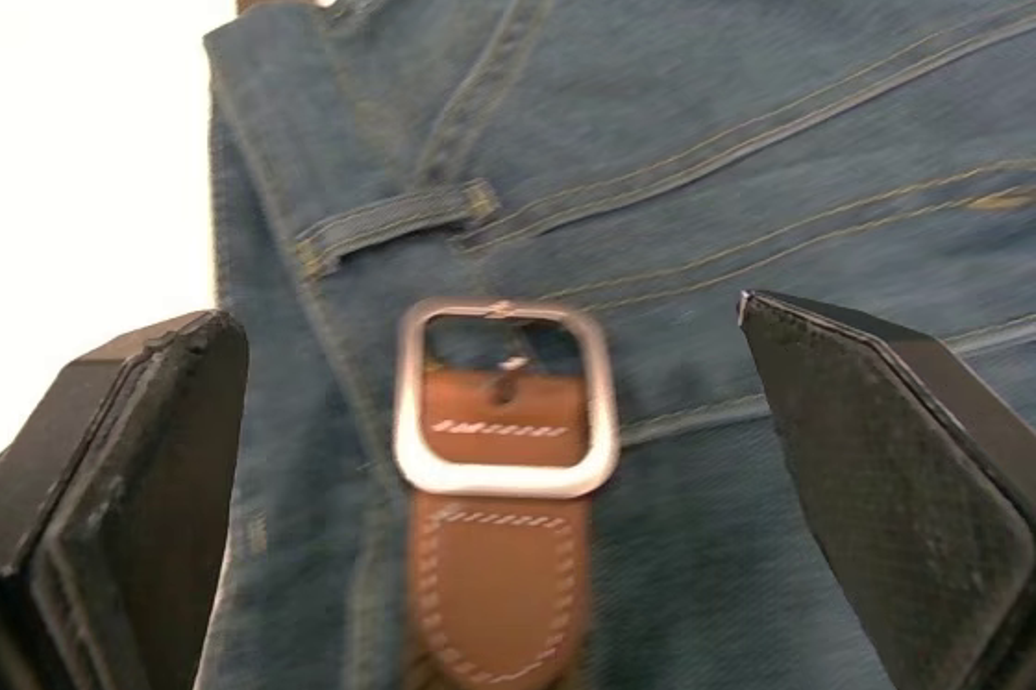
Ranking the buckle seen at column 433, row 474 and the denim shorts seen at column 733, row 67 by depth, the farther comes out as the denim shorts.
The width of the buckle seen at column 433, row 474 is 1.5 inches.
